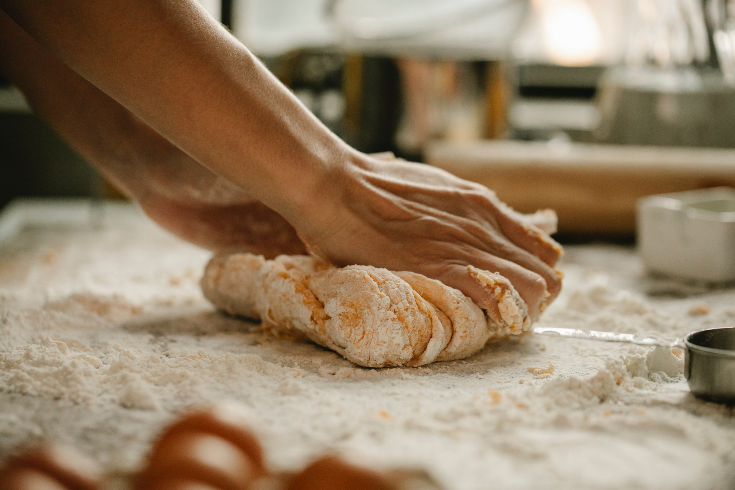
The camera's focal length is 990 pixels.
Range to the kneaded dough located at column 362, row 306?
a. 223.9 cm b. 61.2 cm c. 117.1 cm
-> b
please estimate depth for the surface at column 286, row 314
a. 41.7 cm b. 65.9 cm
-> b
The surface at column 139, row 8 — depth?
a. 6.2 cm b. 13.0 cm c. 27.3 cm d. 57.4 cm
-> d
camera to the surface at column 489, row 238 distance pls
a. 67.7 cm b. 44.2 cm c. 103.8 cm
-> a
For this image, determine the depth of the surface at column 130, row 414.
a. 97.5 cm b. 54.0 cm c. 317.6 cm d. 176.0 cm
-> b
